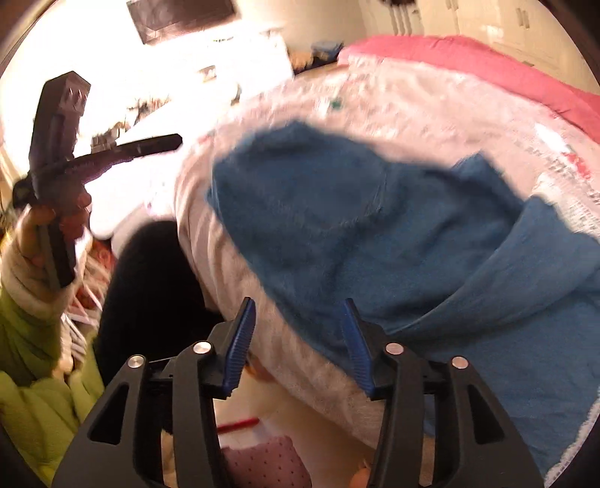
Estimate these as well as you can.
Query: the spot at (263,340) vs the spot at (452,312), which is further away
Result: the spot at (263,340)
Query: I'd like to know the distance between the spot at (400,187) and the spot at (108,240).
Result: about 147.5 cm
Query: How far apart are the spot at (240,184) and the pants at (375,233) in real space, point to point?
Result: about 12.7 cm
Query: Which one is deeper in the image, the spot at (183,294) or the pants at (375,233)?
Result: the spot at (183,294)
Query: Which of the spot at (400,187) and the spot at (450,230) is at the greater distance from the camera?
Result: the spot at (400,187)
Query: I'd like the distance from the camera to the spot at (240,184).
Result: about 20.3 cm
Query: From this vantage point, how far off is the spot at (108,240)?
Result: about 102.1 cm
